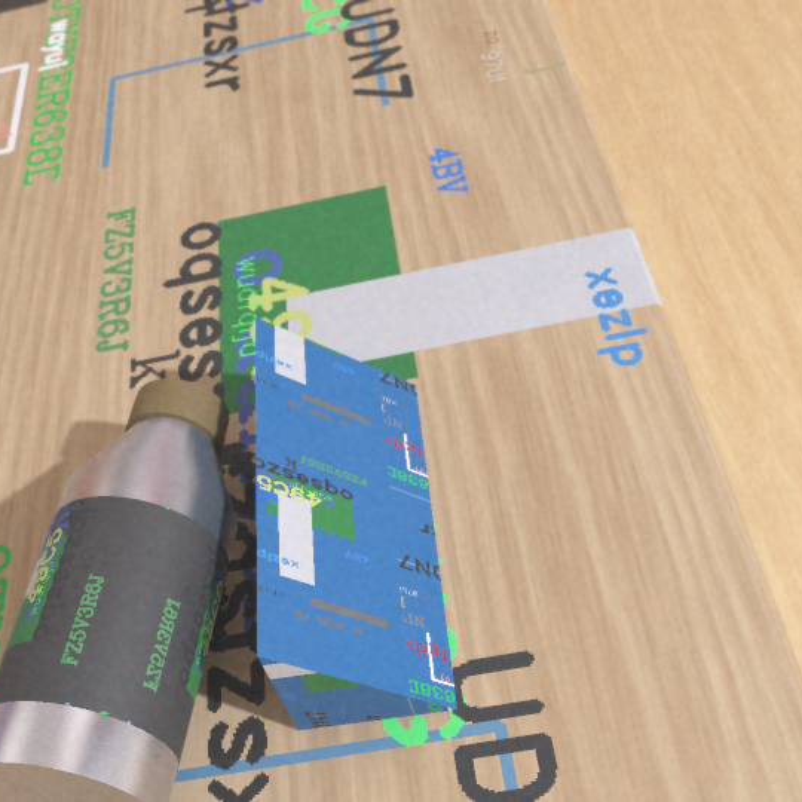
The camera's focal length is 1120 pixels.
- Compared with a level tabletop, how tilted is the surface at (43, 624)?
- 15°
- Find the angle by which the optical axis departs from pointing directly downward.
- 40°
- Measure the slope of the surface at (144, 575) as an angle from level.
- 34°
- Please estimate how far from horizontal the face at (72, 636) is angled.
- 5°
